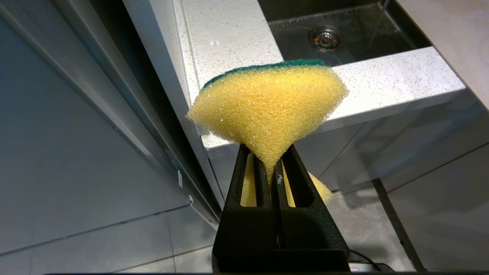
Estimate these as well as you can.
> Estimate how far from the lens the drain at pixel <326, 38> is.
Approx. 74.3 cm.
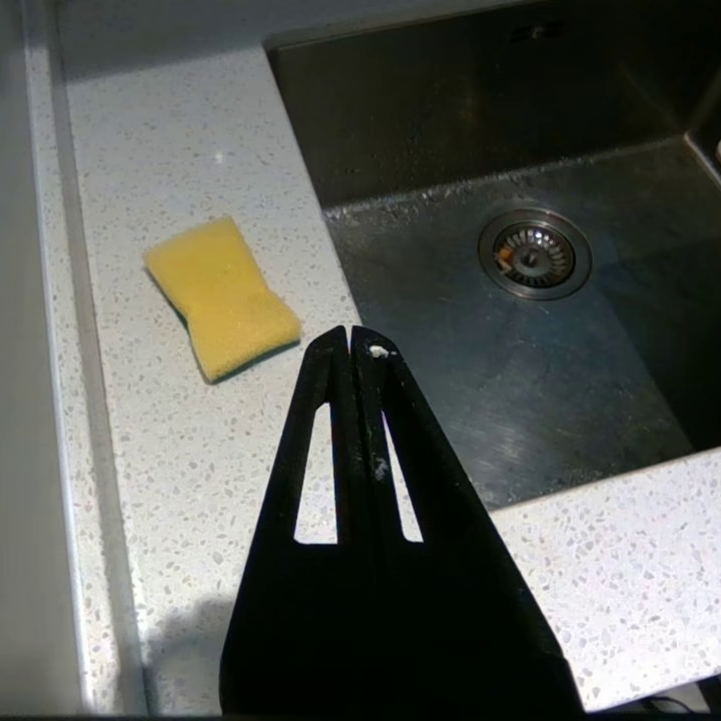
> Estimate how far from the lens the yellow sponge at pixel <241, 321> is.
Approx. 35.3 cm.
